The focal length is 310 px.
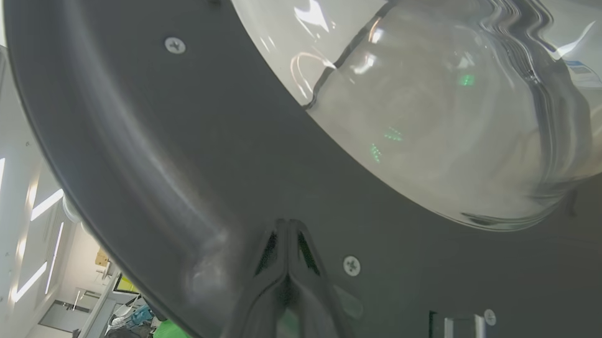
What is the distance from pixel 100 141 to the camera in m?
0.107

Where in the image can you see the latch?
(459, 330)

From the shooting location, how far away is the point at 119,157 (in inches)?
4.22

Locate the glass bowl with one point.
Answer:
(441, 80)

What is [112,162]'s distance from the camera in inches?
4.19

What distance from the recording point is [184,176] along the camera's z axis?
0.108 meters

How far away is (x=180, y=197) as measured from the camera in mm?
107

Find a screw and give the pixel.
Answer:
[351,266]

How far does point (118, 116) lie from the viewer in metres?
0.108
